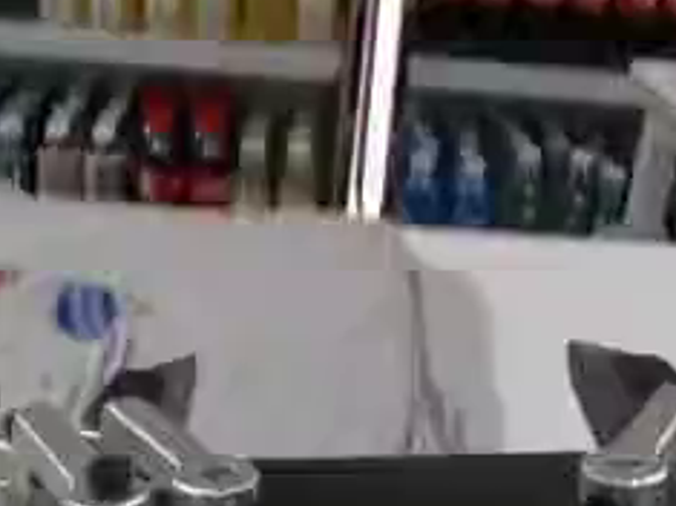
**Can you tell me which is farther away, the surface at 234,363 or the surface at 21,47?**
The surface at 21,47 is further.

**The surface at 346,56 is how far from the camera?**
Roughly 1304 mm from the viewpoint.

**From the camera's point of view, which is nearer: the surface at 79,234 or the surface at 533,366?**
The surface at 533,366, by the look of it.

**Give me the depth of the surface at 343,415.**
I'd say 454 mm.

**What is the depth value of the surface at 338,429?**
I'd estimate 444 mm.

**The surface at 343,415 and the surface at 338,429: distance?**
Roughly 11 mm in a straight line.

